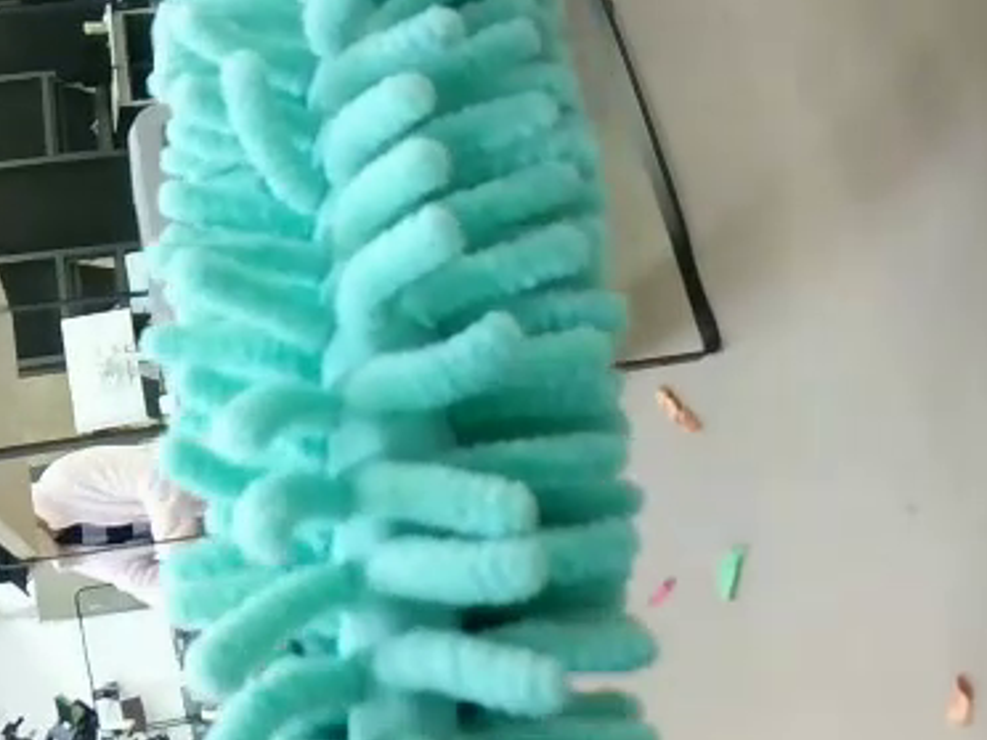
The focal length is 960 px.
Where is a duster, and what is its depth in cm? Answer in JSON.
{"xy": [386, 348], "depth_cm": 11.0}
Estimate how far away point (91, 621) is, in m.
5.85
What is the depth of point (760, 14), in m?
0.34
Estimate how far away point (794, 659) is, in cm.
37.7
